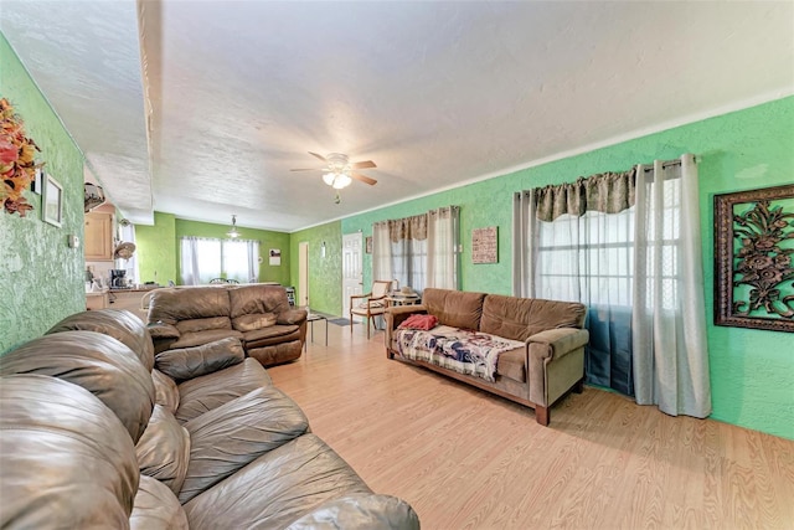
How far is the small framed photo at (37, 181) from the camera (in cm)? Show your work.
Endpoints: (38, 168), (36, 194)
Actual size ≈ 13.2 cm
Size in the image = sqrt((38 - 36)^2 + (194 - 168)^2) = 26 px
Focal length ≈ 280 px
Distance = focal length * actual size / size in the image = 280 * 13.2 / 26 = 142.2 cm
